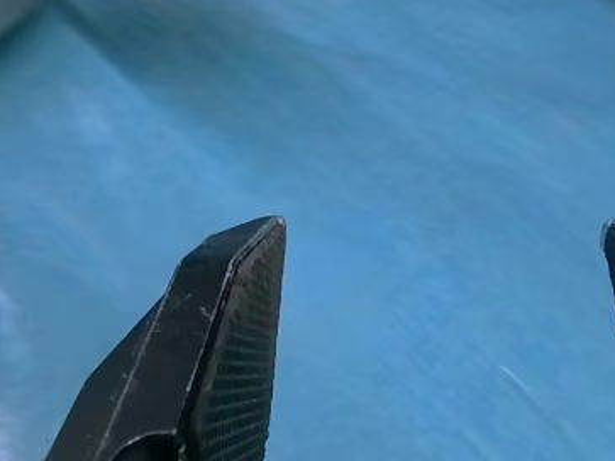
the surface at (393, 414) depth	7 inches
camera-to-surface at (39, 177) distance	8 inches
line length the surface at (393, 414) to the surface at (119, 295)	3 inches
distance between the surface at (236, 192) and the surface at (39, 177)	2 inches
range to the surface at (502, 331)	8 inches
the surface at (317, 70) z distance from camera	11 inches
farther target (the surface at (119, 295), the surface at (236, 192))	the surface at (236, 192)
